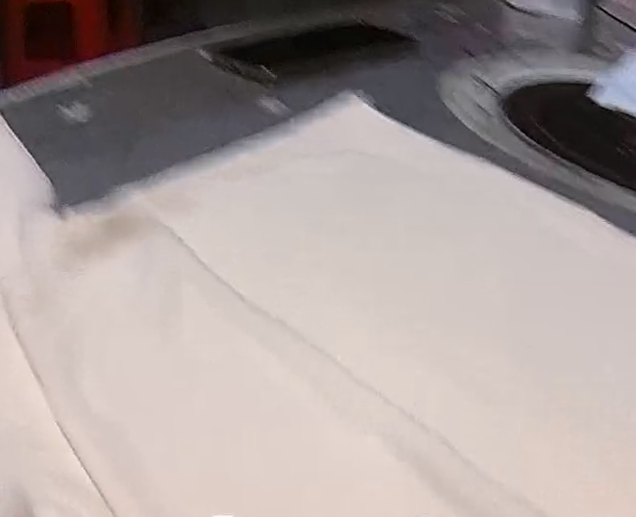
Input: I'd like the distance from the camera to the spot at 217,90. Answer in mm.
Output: approximately 470 mm
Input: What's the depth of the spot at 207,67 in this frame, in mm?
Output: approximately 510 mm
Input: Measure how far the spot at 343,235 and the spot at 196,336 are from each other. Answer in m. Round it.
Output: approximately 0.09 m
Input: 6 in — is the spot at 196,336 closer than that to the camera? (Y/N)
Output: N
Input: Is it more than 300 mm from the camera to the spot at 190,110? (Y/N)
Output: Y
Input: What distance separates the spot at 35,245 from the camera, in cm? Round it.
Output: approximately 29 cm
